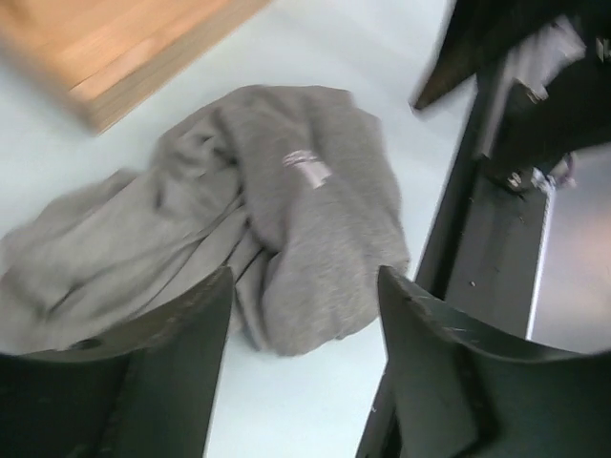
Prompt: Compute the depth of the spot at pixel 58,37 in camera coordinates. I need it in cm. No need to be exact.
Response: 34 cm

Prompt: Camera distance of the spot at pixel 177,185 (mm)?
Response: 314 mm

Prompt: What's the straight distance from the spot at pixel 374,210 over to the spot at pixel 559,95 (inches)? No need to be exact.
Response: 7 in

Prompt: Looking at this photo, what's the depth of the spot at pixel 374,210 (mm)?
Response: 349 mm

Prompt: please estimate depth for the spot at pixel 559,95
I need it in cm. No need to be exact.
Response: 23 cm

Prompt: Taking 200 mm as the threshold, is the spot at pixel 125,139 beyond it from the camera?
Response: yep

